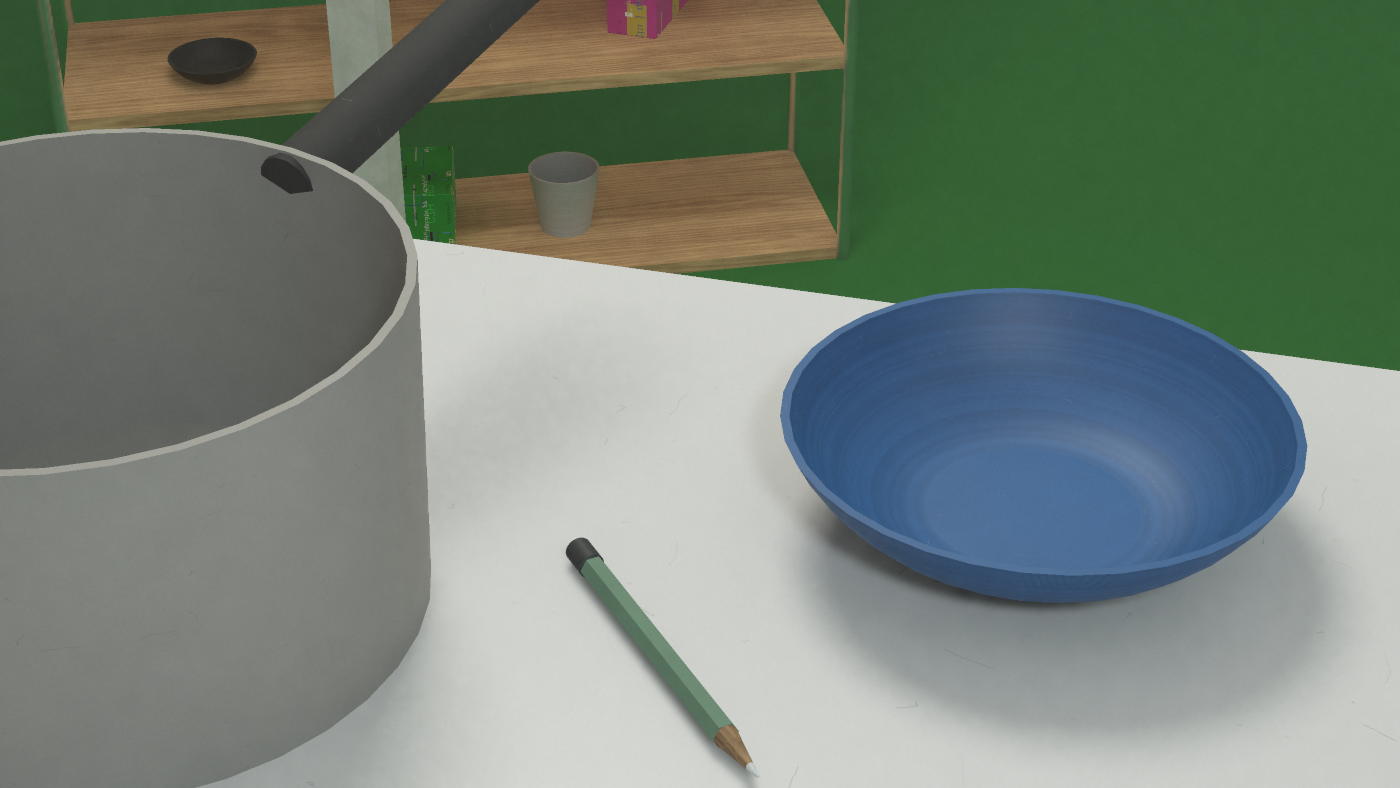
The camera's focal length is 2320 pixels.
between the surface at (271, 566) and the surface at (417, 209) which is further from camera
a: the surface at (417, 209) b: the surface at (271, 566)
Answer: a
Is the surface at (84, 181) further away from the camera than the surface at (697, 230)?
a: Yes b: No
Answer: b
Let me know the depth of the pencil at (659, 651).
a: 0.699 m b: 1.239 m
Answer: a
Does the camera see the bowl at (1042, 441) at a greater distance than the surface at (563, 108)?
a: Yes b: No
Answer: b
